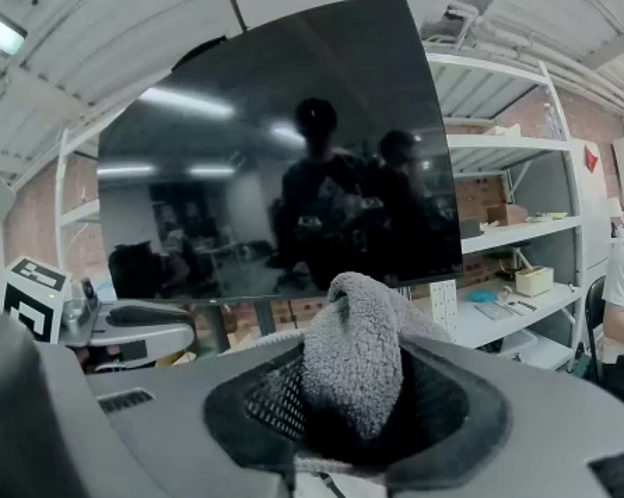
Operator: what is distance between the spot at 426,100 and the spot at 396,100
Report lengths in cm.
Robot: 6.5
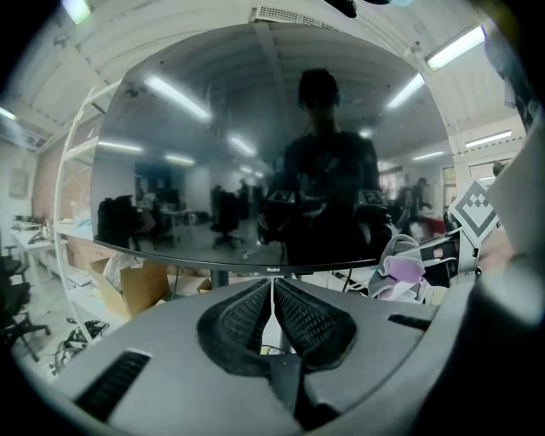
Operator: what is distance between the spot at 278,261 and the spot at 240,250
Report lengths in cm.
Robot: 7.6
